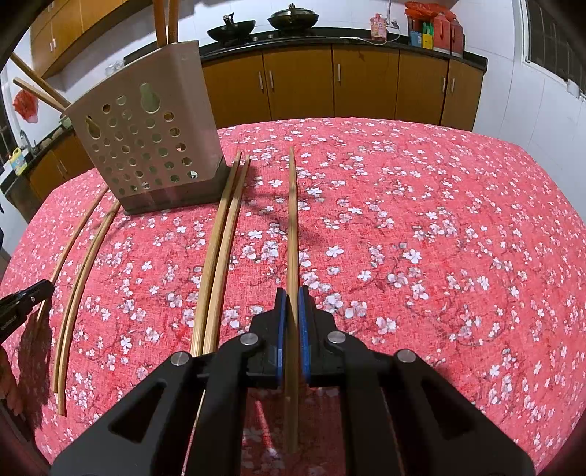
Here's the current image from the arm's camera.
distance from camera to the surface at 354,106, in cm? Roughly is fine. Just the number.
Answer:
117
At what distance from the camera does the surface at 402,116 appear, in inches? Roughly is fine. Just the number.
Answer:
48
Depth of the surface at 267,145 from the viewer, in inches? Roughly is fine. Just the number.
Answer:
10
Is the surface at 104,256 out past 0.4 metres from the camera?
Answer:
no
